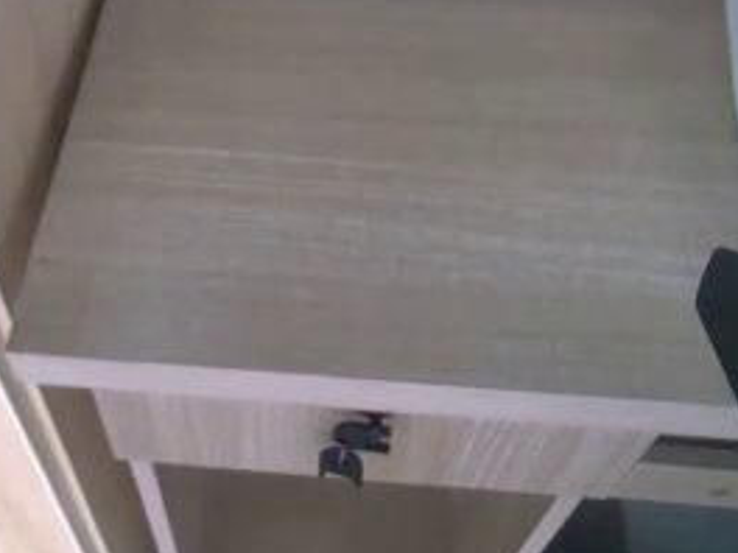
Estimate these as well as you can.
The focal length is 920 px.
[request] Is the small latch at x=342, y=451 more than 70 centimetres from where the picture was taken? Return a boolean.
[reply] False
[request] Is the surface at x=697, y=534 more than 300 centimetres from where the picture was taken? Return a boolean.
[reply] False
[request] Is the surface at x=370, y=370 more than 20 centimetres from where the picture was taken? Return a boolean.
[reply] True
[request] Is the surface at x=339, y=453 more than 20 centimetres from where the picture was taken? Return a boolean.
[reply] True
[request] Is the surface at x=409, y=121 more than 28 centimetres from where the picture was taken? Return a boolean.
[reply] True
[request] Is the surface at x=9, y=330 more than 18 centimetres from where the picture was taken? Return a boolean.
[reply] True
